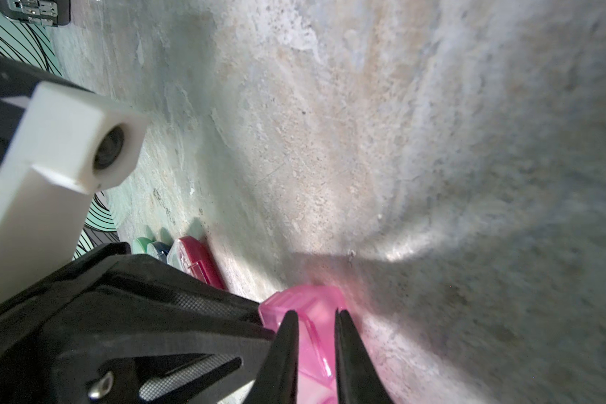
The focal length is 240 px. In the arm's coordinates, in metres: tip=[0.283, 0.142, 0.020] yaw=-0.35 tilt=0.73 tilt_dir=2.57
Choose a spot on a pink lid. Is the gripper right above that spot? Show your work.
Pink lid: at (313, 300)
Going straight down, the gripper lands at: (318, 316)
Offset right in the picture ≈ -0.006 m
Offset up in the picture ≈ 0.002 m
Picture right, in the arm's axes = (cos(yaw), sin(yaw)) = (cos(-0.35), sin(-0.35)) = (0.939, -0.343)
Picture up, in the arm's axes = (-sin(yaw), cos(yaw)) = (0.343, 0.939)
Move = offset right × picture right + offset up × picture up = -0.006 × (0.939, -0.343) + 0.002 × (0.343, 0.939) = (-0.005, 0.004) m
Target = tip + move = (0.283, 0.142) + (-0.005, 0.004) = (0.278, 0.146) m
Length of the move = √((-0.005)² + 0.004²) = 0.006 m
Lined up (within 0.02 m)? 0.006 < 0.02, so yes
